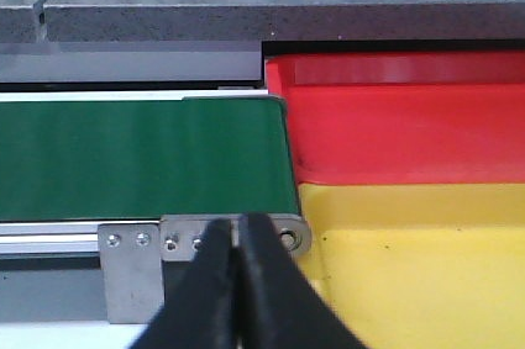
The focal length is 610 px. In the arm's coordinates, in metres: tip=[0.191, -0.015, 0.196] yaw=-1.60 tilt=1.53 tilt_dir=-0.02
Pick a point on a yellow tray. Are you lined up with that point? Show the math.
Yellow tray: pixel (489, 290)
Going straight down, the gripper lands: below the image
Gap right in the image ≈ 0.135 m
Gap up in the image ≈ 0.202 m
Image right, in the arm's axes = (cos(yaw), sin(yaw)) = (cos(-1.60), sin(-1.60)) = (-0.029, -1.000)
Image up, in the arm's axes = (-sin(yaw), cos(yaw)) = (1.000, -0.029)
Move = gap right · image right + gap up · image up = 0.135 · (-0.029, -1.000) + 0.202 · (1.000, -0.029) = (0.198, -0.141) m
New position = tip + move = (0.191, -0.015) + (0.198, -0.141) = (0.389, -0.156) m
Length of the move = √(0.198² + (-0.141)²) = 0.243 m
Lined up (within 0.02 m)? 0.243 ≥ 0.02, so no
